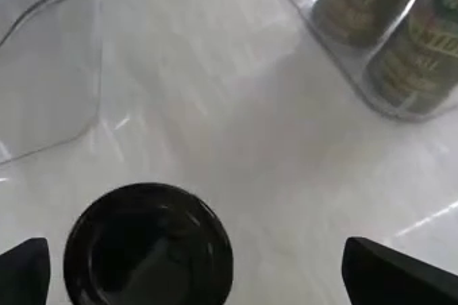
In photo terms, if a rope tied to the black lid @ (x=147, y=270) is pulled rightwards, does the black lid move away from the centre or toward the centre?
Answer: toward the centre
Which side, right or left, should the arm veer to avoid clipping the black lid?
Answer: right
